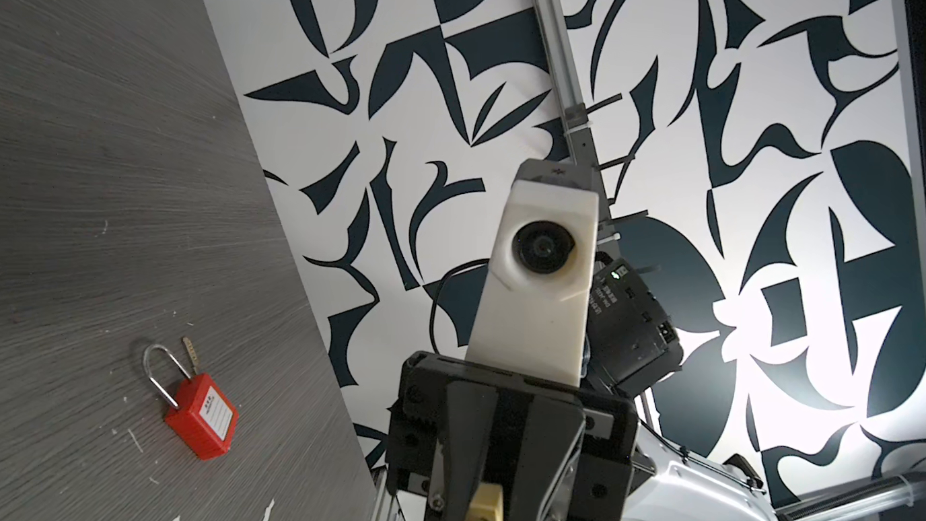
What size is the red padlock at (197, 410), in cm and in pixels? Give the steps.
True size: about 8.5 cm
Endpoints: (144, 353), (230, 444)
Apparent size = sqrt((230 - 144)^2 + (444 - 353)^2) = 125 px
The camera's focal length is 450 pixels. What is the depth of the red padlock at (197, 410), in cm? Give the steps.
Distance from the camera = focal length * true size / apparent size = 450 * 8.5 / 125 = 30.6 cm
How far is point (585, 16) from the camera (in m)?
0.647
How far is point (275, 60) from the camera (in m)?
0.654
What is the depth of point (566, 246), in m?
0.154
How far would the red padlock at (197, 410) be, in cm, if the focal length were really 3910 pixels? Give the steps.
Distance from the camera = focal length * true size / apparent size = 3910 * 8.5 / 125 = 265.9 cm
